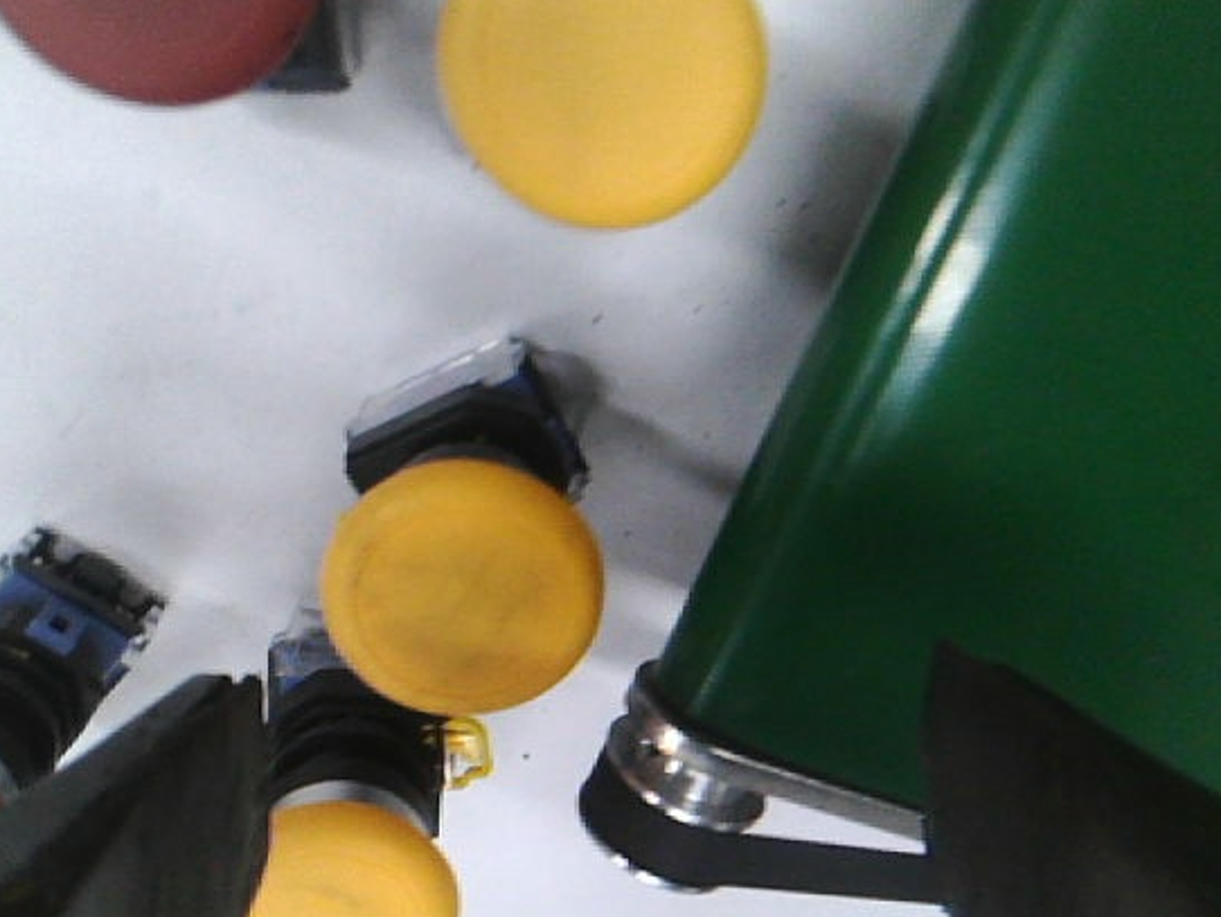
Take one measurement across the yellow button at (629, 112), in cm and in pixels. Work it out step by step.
Real span ≈ 3.6 cm
Edge pixels: (449, 112), (758, 112)
Span in the image = 758 - 449 = 309 px
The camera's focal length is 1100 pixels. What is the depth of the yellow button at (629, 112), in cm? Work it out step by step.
Distance from the camera = focal length × real span / span in the image = 1100 × 3.6 / 309 = 12.8 cm
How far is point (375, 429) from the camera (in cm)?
19.3
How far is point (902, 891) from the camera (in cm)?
19.1
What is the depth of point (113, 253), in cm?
20.1
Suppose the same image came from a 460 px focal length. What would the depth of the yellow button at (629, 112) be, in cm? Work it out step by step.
Distance from the camera = focal length × real span / span in the image = 460 × 3.6 / 309 = 5.4 cm
